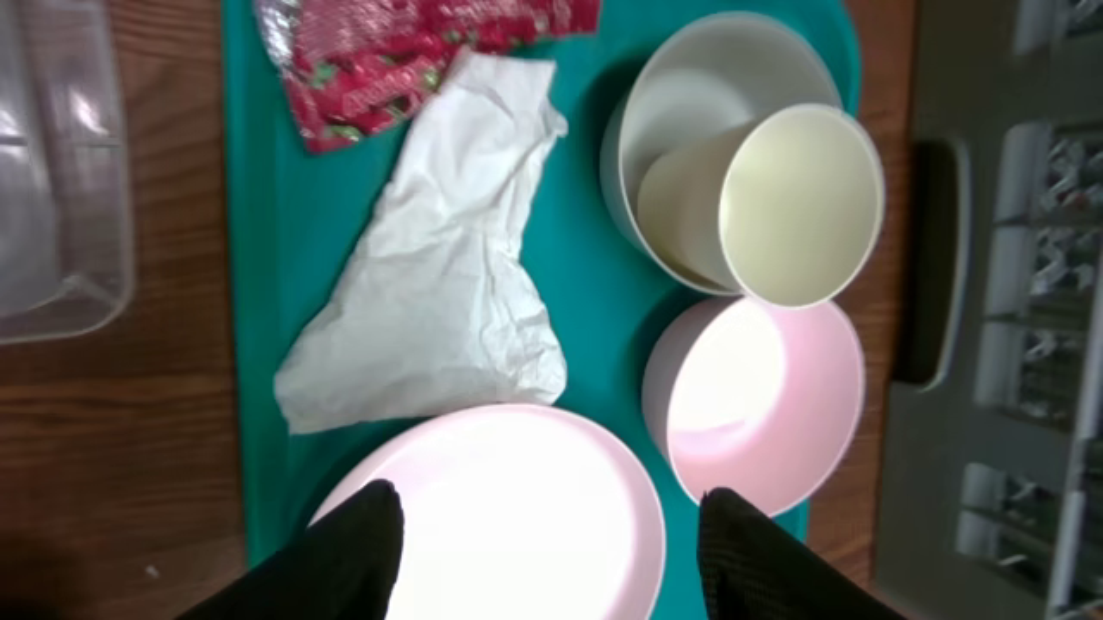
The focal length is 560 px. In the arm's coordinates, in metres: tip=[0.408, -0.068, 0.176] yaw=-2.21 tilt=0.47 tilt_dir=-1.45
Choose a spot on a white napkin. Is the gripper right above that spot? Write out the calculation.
White napkin: at (426, 343)
Spot straight below the gripper: (422, 337)
Error right in the image ≈ 0.001 m
Error up in the image ≈ -0.003 m
Image right, in the arm's axes = (cos(yaw), sin(yaw)) = (cos(-2.21), sin(-2.21)) = (-0.597, -0.803)
Image up, in the arm's axes = (-sin(yaw), cos(yaw)) = (0.803, -0.597)
Move = error right · image right + error up · image up = 0.001 · (-0.597, -0.803) + (-0.003) · (0.803, -0.597) = (-0.003, 0.001) m
Goal = tip + move = (0.408, -0.068) + (-0.003, 0.001) = (0.405, -0.067) m
Distance to move = √((-0.003)² + 0.001²) = 0.003 m
Lined up (within 0.02 m)? 0.003 < 0.02, so yes
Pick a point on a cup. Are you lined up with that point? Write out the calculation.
Cup: at (764, 197)
Spot straight below the gripper: (422, 337)
Error right in the image ≈ 0.117 m
Error up in the image ≈ 0.061 m
Image right, in the arm's axes = (cos(yaw), sin(yaw)) = (cos(-2.21), sin(-2.21)) = (-0.597, -0.803)
Image up, in the arm's axes = (-sin(yaw), cos(yaw)) = (0.803, -0.597)
Move = error right · image right + error up · image up = 0.117 · (-0.597, -0.803) + 0.061 · (0.803, -0.597) = (-0.021, -0.130) m
Goal = tip + move = (0.408, -0.068) + (-0.021, -0.130) = (0.387, -0.198) m
Distance to move = √((-0.021)² + (-0.130)²) = 0.132 m
Lined up (within 0.02 m)? 0.132 ≥ 0.02, so no
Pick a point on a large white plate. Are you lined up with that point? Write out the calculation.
Large white plate: at (535, 543)
Spot straight below the gripper: (422, 337)
Error right in the image ≈ 0.057 m
Error up in the image ≈ -0.115 m
Image right, in the arm's axes = (cos(yaw), sin(yaw)) = (cos(-2.21), sin(-2.21)) = (-0.597, -0.803)
Image up, in the arm's axes = (-sin(yaw), cos(yaw)) = (0.803, -0.597)
Move = error right · image right + error up · image up = 0.057 · (-0.597, -0.803) + (-0.115) · (0.803, -0.597) = (-0.126, 0.023) m
Goal = tip + move = (0.408, -0.068) + (-0.126, 0.023) = (0.282, -0.045) m
Distance to move = √((-0.126)² + 0.023²) = 0.128 m
Lined up (within 0.02 m)? 0.128 ≥ 0.02, so no
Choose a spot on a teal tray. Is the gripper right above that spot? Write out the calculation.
Teal tray: at (300, 195)
Spot straight below the gripper: (422, 337)
Error right in the image ≈ -0.048 m
Error up in the image ≈ 0.060 m
Image right, in the arm's axes = (cos(yaw), sin(yaw)) = (cos(-2.21), sin(-2.21)) = (-0.597, -0.803)
Image up, in the arm's axes = (-sin(yaw), cos(yaw)) = (0.803, -0.597)
Move = error right · image right + error up · image up = -0.048 · (-0.597, -0.803) + 0.060 · (0.803, -0.597) = (0.077, 0.003) m
Goal = tip + move = (0.408, -0.068) + (0.077, 0.003) = (0.485, -0.065) m
Distance to move = √(0.077² + 0.003²) = 0.077 m
Lined up (within 0.02 m)? 0.077 ≥ 0.02, so no
